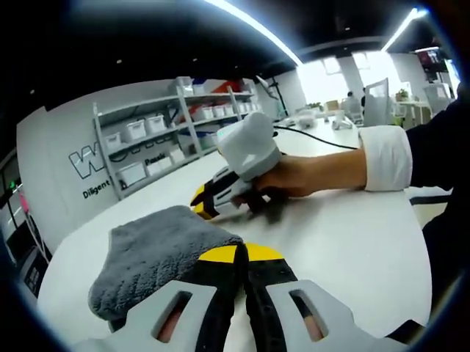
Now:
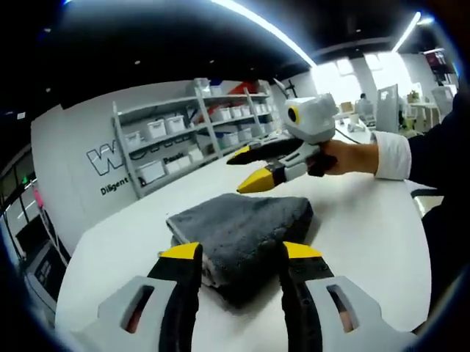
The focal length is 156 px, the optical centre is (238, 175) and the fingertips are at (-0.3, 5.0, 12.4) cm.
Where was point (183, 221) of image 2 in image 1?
[120, 235]
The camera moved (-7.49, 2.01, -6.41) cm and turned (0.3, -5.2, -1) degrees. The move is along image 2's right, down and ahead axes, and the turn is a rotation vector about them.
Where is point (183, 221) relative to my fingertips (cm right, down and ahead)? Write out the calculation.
Same point in image 1: (120, 235)
Lens distortion: too large to triangulate
Estimated depth: about 22.8 cm
Right of the camera: about -8.7 cm
Down from the camera: about 7.2 cm
Offset = (right, down, depth) - fingertips = (-8.7, 7.2, 22.8) - (-0.3, 5.0, 12.4) = (-8.4, 2.2, 10.4) cm
Between the fingers? no
